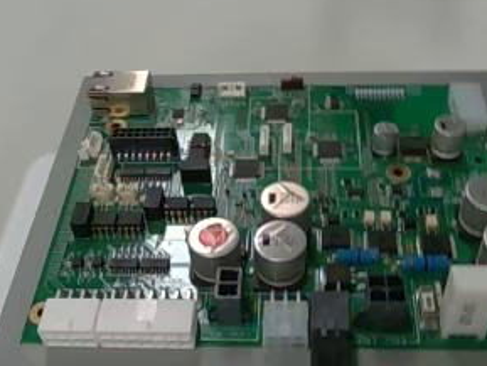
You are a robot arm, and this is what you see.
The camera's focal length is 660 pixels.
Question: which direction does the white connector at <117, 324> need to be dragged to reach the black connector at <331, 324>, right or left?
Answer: right

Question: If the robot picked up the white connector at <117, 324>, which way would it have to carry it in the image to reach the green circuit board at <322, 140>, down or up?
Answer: up

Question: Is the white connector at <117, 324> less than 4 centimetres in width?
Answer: yep

